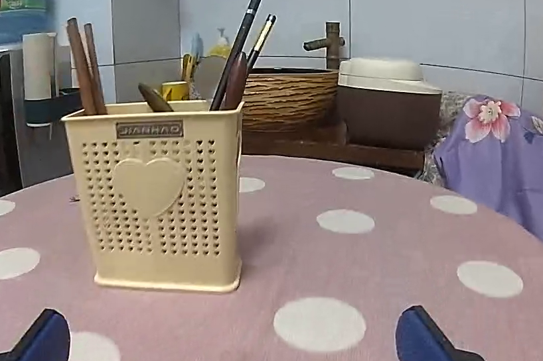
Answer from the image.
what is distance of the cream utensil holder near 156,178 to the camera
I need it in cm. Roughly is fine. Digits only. 31
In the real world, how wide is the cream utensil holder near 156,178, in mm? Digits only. 133
